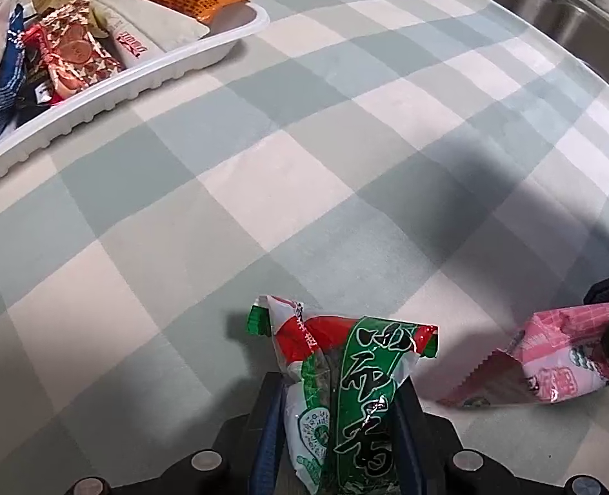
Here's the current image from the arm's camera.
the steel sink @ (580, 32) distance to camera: 90 cm
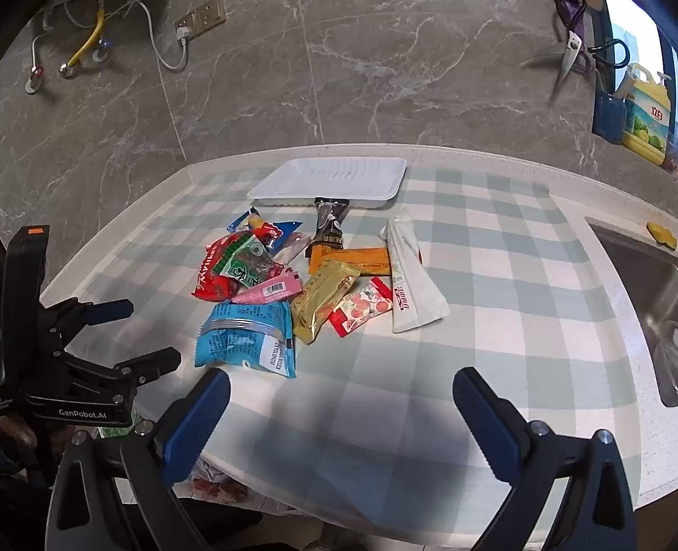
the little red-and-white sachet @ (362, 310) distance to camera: 26 cm
